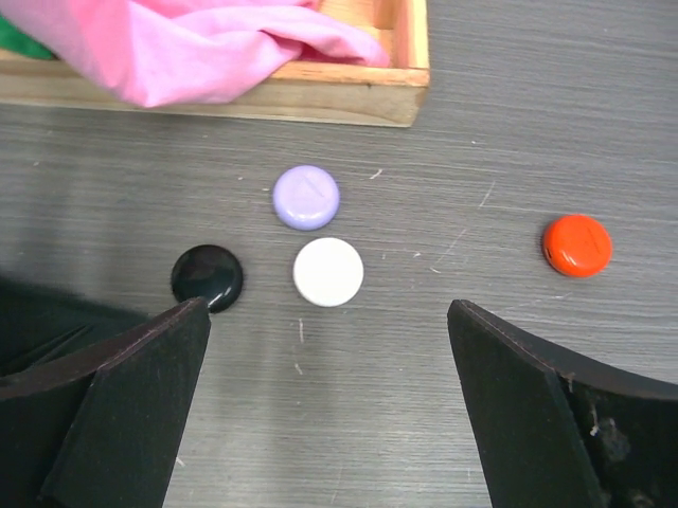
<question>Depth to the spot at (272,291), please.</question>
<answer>About 11.8 in.</answer>
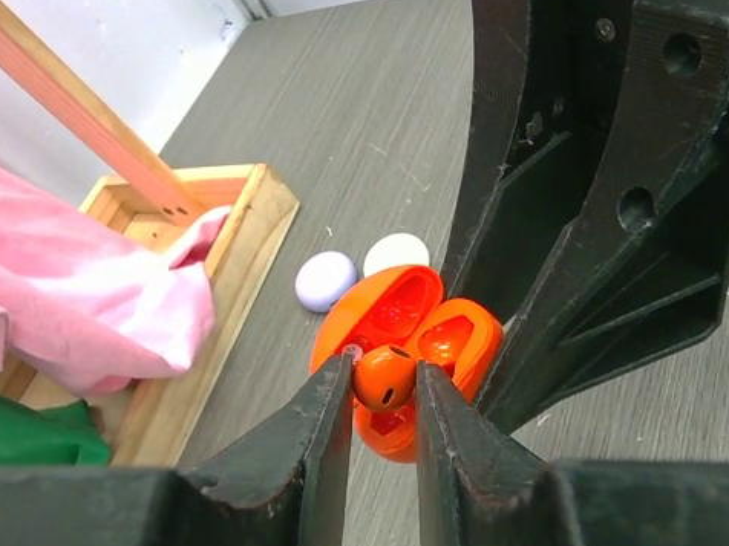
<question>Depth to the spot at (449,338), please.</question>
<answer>About 6.4 in.</answer>
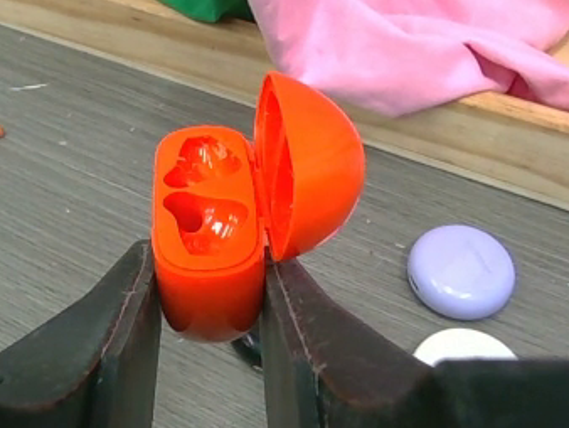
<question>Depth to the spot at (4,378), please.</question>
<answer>About 2.9 in.</answer>
